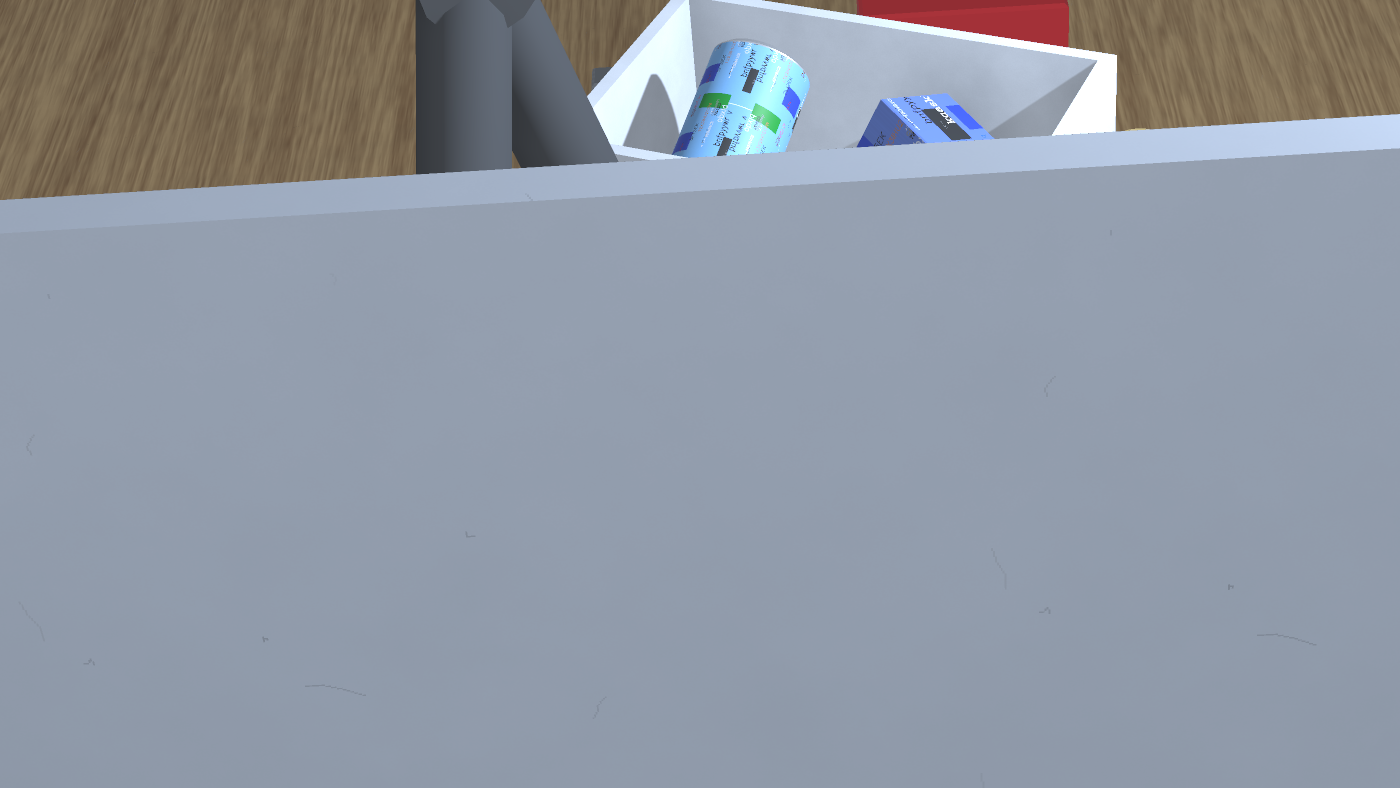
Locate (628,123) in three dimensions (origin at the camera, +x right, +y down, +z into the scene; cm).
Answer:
(-4.6, -17.4, 176.4)

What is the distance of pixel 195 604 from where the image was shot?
0.980 meters

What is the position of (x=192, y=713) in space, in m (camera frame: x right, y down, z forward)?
(-0.187, 0.118, 1.012)

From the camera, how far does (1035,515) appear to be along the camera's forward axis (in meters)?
0.955

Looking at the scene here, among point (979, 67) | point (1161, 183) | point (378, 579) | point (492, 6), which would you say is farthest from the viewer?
point (979, 67)

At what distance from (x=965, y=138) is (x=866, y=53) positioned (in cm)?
10.1

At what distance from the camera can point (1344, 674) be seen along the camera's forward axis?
3.283ft

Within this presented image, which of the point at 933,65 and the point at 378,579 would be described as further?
the point at 933,65

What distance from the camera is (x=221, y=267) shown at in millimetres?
891

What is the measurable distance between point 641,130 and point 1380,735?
872 mm

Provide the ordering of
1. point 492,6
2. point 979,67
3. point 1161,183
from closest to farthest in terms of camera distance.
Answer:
point 1161,183 → point 492,6 → point 979,67

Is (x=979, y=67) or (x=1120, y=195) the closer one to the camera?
(x=1120, y=195)

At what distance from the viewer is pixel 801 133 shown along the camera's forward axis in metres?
1.842

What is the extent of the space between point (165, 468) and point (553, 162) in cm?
59.0

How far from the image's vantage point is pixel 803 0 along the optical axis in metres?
3.836

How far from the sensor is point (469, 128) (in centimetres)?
141.7

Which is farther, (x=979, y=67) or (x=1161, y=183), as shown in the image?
(x=979, y=67)

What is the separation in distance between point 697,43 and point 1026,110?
231mm

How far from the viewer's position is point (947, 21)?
117.08 inches

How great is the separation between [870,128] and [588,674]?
2.612ft

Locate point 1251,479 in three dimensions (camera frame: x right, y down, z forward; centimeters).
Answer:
(19.0, 2.9, 94.5)

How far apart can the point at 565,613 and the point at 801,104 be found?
0.810 m

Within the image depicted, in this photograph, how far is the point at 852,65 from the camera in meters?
1.791
